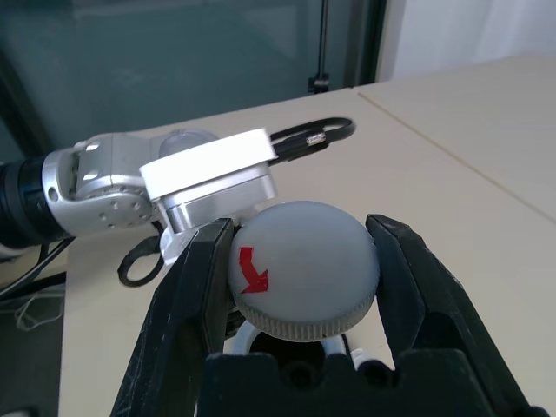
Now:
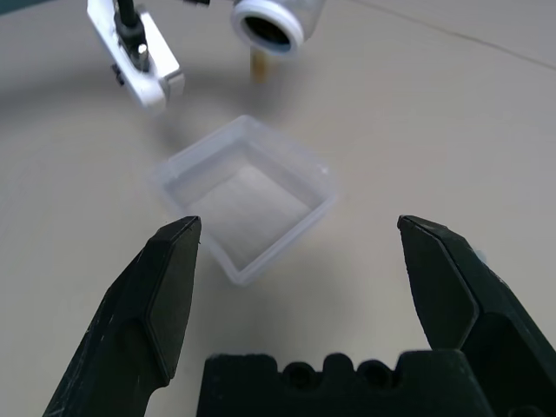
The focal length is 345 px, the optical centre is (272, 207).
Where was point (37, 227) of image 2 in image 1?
hidden
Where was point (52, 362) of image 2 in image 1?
out of view
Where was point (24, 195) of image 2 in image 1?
hidden
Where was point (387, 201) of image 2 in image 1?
out of view
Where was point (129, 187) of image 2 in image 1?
hidden
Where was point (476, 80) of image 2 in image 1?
out of view
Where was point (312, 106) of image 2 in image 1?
hidden
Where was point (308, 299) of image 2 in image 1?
out of view
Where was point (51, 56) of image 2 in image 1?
hidden
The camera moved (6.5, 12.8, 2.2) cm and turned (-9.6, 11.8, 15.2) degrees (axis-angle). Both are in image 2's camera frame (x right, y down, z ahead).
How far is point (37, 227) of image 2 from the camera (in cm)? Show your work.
Same point in image 1: hidden, so can't triangulate
Depth ~ 30.3 cm
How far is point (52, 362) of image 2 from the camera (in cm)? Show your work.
Same point in image 1: out of view, so can't triangulate
Depth ~ 22.6 cm
